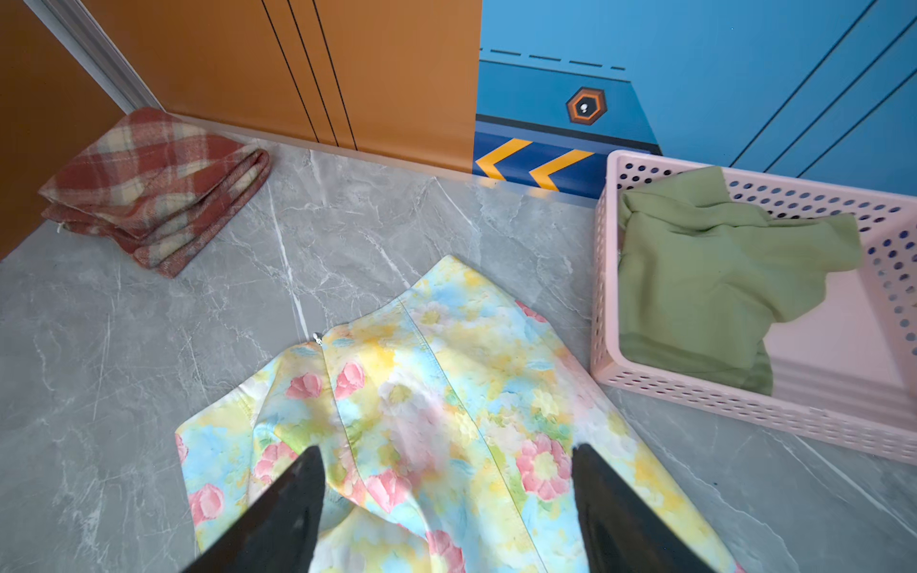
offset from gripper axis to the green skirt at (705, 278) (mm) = right 265 / down 60
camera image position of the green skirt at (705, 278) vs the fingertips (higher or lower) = higher
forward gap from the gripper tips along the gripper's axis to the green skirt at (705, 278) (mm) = 227
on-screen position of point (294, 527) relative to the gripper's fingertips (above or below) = below
